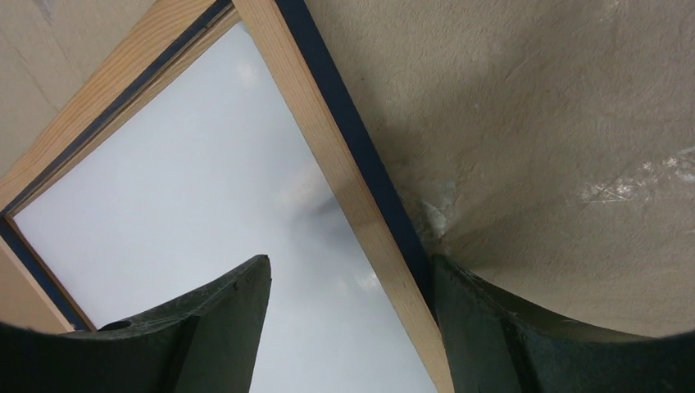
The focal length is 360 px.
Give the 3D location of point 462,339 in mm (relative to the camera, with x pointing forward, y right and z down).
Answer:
(105, 32, 41)

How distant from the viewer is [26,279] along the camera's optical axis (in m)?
0.318

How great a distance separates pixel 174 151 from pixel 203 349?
13.6 cm

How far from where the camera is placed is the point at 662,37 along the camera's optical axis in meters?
0.095

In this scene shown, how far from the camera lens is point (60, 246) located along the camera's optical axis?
29.0cm

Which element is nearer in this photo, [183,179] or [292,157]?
[292,157]

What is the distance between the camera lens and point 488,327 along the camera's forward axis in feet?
0.280

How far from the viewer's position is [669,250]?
0.377 ft

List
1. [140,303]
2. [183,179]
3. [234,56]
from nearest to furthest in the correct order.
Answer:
[234,56]
[183,179]
[140,303]

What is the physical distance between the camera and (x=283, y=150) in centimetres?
16.0

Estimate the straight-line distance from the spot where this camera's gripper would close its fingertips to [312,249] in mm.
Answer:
35

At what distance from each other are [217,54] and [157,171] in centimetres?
8.6

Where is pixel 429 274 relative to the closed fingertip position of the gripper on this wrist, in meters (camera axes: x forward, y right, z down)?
(0.003, 0.034, 0.005)

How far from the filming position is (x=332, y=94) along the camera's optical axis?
132 millimetres

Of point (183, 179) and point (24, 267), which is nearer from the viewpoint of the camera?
point (183, 179)

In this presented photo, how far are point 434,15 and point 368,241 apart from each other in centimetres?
8.6

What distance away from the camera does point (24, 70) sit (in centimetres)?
21.4

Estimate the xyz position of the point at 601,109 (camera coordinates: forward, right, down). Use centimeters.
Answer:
(10.7, 7.5, -2.8)

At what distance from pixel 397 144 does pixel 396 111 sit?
13 mm

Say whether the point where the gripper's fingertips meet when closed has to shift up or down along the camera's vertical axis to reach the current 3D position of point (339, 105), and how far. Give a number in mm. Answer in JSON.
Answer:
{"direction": "up", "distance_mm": 62}

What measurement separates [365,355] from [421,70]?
150 mm

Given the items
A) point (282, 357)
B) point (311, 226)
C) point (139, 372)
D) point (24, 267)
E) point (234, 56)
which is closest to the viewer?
point (139, 372)

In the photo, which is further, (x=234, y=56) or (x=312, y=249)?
(x=312, y=249)

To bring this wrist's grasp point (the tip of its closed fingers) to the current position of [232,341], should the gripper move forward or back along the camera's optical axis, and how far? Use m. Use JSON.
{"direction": "back", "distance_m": 0.047}

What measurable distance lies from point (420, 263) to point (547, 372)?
9.0cm

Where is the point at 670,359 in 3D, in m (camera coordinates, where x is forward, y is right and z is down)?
(0.041, 0.036, 0.018)

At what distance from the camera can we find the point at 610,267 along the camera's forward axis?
124mm
